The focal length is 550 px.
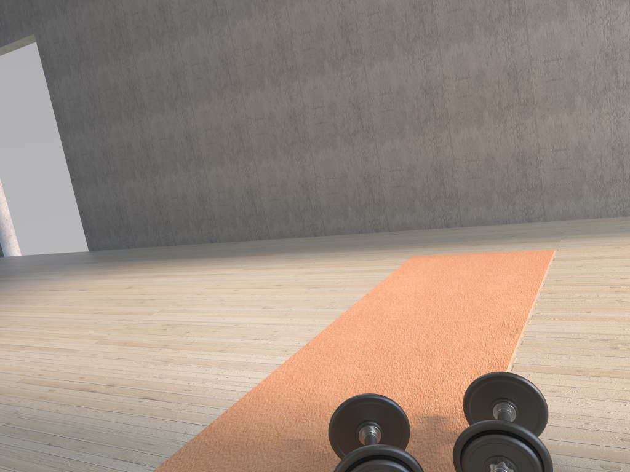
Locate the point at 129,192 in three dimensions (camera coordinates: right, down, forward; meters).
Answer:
(-1.66, -0.39, 4.87)

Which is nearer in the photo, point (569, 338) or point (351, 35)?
point (569, 338)

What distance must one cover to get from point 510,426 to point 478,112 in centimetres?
262

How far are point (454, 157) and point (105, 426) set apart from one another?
257cm

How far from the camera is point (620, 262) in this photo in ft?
7.51

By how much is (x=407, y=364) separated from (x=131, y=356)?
44.5 inches

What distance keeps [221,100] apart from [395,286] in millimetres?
2361

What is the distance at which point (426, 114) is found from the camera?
3.44 metres

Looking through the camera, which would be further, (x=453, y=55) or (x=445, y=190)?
(x=445, y=190)

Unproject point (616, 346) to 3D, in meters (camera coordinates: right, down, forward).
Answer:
(0.86, 0.32, 1.56)

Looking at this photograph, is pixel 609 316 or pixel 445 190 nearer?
pixel 609 316

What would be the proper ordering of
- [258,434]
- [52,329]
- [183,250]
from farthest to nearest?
[183,250], [52,329], [258,434]

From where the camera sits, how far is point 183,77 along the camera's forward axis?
428 cm

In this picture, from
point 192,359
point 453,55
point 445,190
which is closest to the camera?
point 192,359

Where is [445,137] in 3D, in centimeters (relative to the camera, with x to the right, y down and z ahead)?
(82, -62, 341)

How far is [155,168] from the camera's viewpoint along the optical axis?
465cm

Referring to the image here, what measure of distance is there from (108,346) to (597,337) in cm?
188

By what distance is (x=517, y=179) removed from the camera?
10.7 feet

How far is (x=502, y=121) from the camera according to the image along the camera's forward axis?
3.23 m

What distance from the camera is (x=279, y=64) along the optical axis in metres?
3.85

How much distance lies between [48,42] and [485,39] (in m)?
3.84

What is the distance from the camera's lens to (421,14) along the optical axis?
3.31 meters

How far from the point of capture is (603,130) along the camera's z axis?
2.99 m
